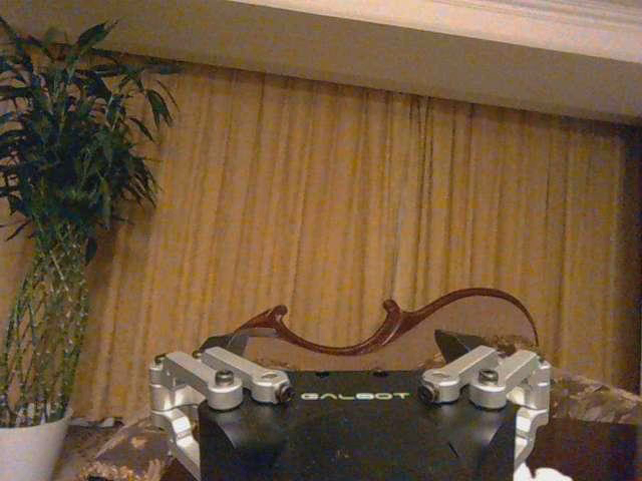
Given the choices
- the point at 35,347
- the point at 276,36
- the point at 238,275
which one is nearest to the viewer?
the point at 35,347

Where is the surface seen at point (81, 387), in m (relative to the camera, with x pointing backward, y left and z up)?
(-2.293, 1.407, -0.835)

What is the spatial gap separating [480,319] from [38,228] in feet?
6.889

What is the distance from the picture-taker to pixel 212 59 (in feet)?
7.865

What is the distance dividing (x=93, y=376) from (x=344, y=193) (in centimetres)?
187.6

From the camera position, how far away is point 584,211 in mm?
2722

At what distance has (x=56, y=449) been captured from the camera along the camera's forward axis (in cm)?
169.3

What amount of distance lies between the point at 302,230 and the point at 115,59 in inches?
52.23

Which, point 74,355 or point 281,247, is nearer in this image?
point 74,355

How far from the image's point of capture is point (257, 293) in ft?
8.084

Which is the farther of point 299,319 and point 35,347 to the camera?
point 299,319

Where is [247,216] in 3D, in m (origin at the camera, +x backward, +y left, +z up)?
(-2.482, 0.469, 0.177)

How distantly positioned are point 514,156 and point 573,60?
0.806 metres

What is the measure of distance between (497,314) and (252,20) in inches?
75.28

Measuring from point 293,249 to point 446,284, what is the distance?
40.36 inches

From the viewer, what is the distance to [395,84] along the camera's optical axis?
2467 mm

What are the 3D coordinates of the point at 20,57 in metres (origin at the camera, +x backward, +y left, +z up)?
(-1.820, 1.397, 0.870)

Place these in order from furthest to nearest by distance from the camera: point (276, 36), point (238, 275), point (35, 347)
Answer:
1. point (238, 275)
2. point (276, 36)
3. point (35, 347)

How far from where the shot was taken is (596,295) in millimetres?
2680

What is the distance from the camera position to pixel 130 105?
2.441 metres

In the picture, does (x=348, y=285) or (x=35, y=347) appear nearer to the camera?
(x=35, y=347)

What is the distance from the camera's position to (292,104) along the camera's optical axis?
2.568 meters

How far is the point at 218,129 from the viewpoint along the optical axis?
250.4cm
